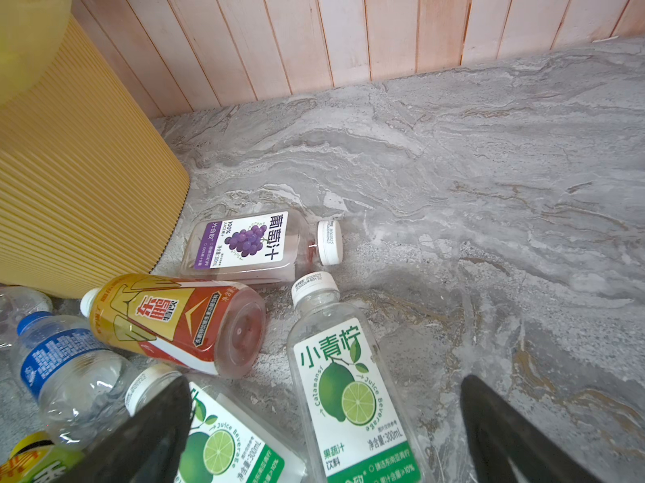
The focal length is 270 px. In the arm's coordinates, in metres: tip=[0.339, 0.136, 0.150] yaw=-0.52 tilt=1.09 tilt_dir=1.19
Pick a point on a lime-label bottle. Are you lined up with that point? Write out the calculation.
Lime-label bottle: pixel (350, 384)
Where the gripper would land, going straight down: (360, 410)
Error right in the picture ≈ -0.006 m
Error up in the picture ≈ 0.014 m
Picture right, in the arm's axes = (cos(yaw), sin(yaw)) = (cos(-0.52), sin(-0.52)) = (0.868, -0.497)
Picture up, in the arm's axes = (-sin(yaw), cos(yaw)) = (0.497, 0.868)
Move = error right × picture right + error up × picture up = -0.006 × (0.868, -0.497) + 0.014 × (0.497, 0.868) = (0.002, 0.015) m
Target = tip + move = (0.339, 0.136) + (0.002, 0.015) = (0.341, 0.151) m
Distance to move = √(0.002² + 0.015²) = 0.015 m
Lined up (within 0.02 m)? 0.015 < 0.02, so yes
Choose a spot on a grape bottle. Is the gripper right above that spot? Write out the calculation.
Grape bottle: pixel (250, 242)
Where the gripper would land, going straight down: (360, 410)
Error right in the picture ≈ -0.096 m
Error up in the picture ≈ 0.132 m
Picture right, in the arm's axes = (cos(yaw), sin(yaw)) = (cos(-0.52), sin(-0.52)) = (0.868, -0.497)
Picture up, in the arm's axes = (-sin(yaw), cos(yaw)) = (0.497, 0.868)
Move = error right × picture right + error up × picture up = -0.096 × (0.868, -0.497) + 0.132 × (0.497, 0.868) = (-0.018, 0.162) m
Target = tip + move = (0.339, 0.136) + (-0.018, 0.162) = (0.321, 0.298) m
Distance to move = √((-0.018)² + 0.162²) = 0.163 m
Lined up (within 0.02 m)? 0.163 ≥ 0.02, so no
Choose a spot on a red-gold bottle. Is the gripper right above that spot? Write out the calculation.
Red-gold bottle: pixel (174, 322)
Where the gripper would land, going straight down: (360, 410)
Error right in the picture ≈ -0.133 m
Error up in the picture ≈ 0.054 m
Picture right, in the arm's axes = (cos(yaw), sin(yaw)) = (cos(-0.52), sin(-0.52)) = (0.868, -0.497)
Picture up, in the arm's axes = (-sin(yaw), cos(yaw)) = (0.497, 0.868)
Move = error right × picture right + error up × picture up = -0.133 × (0.868, -0.497) + 0.054 × (0.497, 0.868) = (-0.089, 0.113) m
Target = tip + move = (0.339, 0.136) + (-0.089, 0.113) = (0.250, 0.249) m
Distance to move = √((-0.089)² + 0.113²) = 0.144 m
Lined up (within 0.02 m)? 0.144 ≥ 0.02, so no
